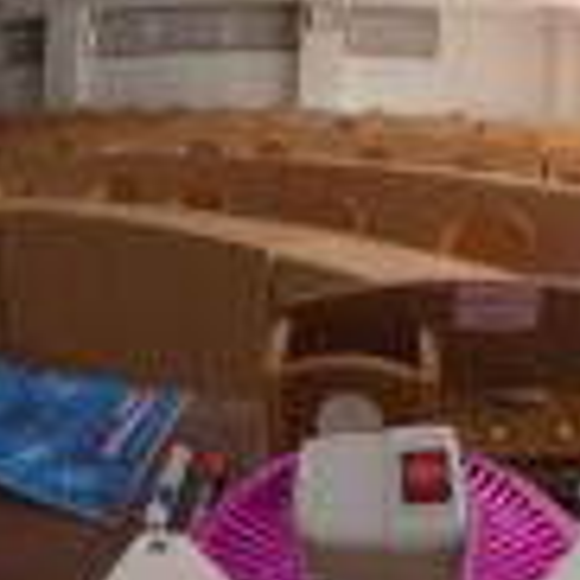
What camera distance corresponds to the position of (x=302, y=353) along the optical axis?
487mm

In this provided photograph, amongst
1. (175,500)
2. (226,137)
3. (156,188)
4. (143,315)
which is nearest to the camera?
(175,500)

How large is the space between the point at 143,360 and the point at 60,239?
0.660 metres

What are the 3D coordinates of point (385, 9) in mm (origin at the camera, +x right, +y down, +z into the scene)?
(1103, -3498, 6281)

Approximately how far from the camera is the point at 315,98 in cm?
667.0

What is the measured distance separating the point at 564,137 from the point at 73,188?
3.951 m

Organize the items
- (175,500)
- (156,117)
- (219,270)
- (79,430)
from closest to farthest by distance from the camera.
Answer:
(175,500), (79,430), (219,270), (156,117)

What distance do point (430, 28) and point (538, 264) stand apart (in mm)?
5023

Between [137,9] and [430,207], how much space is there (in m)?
5.877

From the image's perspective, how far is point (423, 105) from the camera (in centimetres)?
655.3

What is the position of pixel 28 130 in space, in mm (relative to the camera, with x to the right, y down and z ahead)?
(-2810, -1581, 5234)

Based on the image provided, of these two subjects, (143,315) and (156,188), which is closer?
(143,315)

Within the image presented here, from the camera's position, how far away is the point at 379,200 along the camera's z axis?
2874mm

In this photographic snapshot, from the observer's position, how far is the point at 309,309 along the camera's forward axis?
1.590ft

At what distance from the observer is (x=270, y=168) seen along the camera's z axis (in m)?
3.229

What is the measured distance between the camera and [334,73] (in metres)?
6.551

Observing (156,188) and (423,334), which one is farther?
(156,188)

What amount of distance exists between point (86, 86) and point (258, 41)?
2.464m

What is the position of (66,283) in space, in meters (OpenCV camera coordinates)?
(-1.030, -0.014, 2.418)

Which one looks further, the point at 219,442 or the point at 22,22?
the point at 22,22

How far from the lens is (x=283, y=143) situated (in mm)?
4120

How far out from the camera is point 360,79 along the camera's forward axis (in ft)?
21.559

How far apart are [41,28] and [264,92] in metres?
3.475
